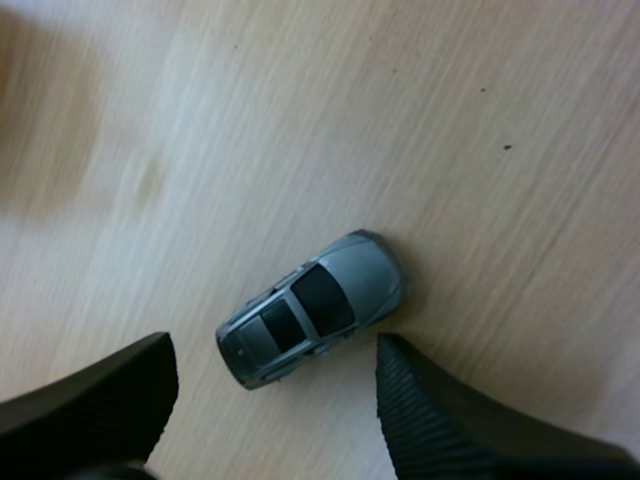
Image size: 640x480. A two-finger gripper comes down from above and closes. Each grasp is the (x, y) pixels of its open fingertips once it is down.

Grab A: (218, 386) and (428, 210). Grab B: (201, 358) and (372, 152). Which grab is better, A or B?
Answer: A

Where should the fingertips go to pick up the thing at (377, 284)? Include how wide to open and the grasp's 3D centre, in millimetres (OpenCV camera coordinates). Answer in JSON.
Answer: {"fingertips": [[268, 243], [354, 378]], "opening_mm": 47, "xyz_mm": [-3, 19, 114]}

